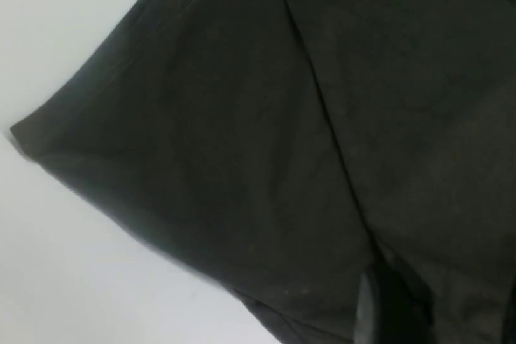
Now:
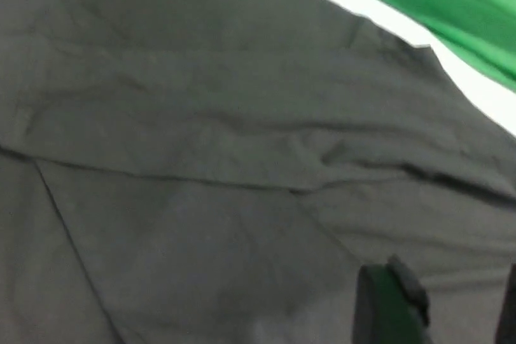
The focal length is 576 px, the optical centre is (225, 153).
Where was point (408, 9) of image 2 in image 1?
out of view
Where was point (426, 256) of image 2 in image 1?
out of view
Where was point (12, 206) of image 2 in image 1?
[280, 105]
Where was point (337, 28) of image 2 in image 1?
out of view
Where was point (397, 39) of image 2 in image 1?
out of view
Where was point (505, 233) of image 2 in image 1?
out of view
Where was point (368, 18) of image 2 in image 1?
out of view
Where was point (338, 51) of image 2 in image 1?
out of view
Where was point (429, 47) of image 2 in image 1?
out of view
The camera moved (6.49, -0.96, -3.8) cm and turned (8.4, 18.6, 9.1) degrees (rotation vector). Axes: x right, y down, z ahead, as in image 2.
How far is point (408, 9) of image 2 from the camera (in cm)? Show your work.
In image 1: out of view, so can't triangulate
Estimated depth ≈ 62.1 cm
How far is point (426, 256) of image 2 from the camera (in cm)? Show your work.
In image 1: out of view, so can't triangulate
Estimated depth ≈ 51.0 cm
